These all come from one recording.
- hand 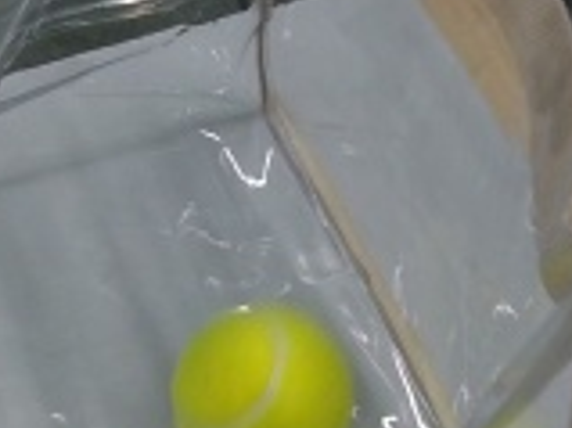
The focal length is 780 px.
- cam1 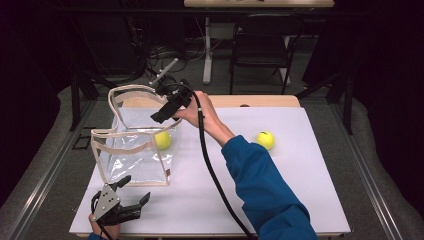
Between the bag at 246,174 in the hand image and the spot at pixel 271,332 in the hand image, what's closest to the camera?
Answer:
The spot at pixel 271,332 in the hand image
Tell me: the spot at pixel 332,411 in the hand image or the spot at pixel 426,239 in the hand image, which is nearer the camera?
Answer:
The spot at pixel 332,411 in the hand image
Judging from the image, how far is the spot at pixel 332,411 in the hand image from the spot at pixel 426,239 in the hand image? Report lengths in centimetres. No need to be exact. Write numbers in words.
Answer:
Twelve centimetres
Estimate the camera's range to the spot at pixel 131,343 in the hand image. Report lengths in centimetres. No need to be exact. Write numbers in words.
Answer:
Thirty-five centimetres
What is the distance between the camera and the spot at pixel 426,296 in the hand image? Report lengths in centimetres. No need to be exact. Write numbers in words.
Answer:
Thirty-eight centimetres
